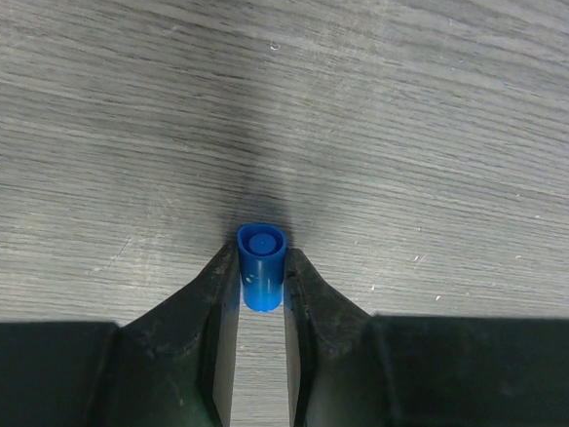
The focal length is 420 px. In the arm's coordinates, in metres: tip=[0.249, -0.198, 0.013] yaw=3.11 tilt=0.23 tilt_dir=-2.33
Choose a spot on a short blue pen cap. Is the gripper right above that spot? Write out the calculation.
Short blue pen cap: at (259, 266)
Where the gripper would land: (258, 252)
Gap right in the image ≈ -0.002 m
Gap up in the image ≈ 0.008 m (measured parallel to the ground, though from here the point appears below the landing spot)
Image right, in the arm's axes = (cos(yaw), sin(yaw)) = (cos(3.11), sin(3.11)) = (-1.000, 0.032)
Image up, in the arm's axes = (-sin(yaw), cos(yaw)) = (-0.032, -1.000)
Move = gap right × image right + gap up × image up = -0.002 × (-1.000, 0.032) + 0.008 × (-0.032, -1.000) = (0.002, -0.008) m
Goal = tip + move = (0.249, -0.198) + (0.002, -0.008) = (0.251, -0.206) m
Length of the move = √(0.002² + (-0.008)²) = 0.008 m
Lined up (within 0.02 m)? 0.008 < 0.02, so yes
